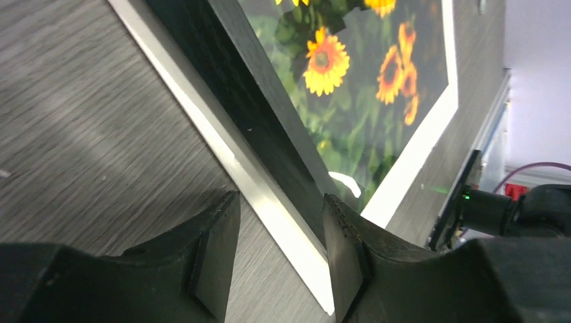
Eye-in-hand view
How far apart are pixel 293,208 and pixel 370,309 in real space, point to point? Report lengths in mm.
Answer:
about 122 millimeters
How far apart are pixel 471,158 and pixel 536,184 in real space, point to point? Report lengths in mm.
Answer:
about 356 millimeters
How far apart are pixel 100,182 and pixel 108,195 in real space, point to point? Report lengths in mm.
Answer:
about 6 millimeters
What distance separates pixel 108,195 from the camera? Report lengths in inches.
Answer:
about 4.4 inches
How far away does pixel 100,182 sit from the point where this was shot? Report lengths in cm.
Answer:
about 10.9 centimeters
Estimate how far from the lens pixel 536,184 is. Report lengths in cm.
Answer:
about 67.6 centimeters
